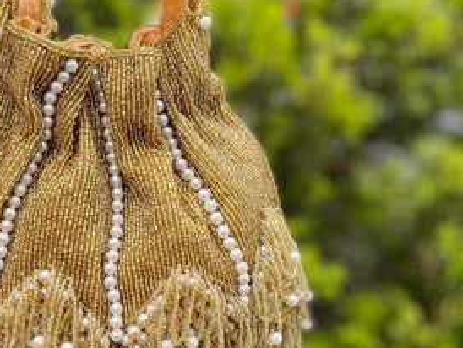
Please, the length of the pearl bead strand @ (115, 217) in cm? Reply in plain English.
Roughly 10.5 centimetres at its longest.
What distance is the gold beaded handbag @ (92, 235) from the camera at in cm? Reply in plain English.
It's 54.8 centimetres away.
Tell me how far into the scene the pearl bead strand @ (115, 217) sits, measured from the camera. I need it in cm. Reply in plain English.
The camera is 55.5 centimetres from the pearl bead strand @ (115, 217).
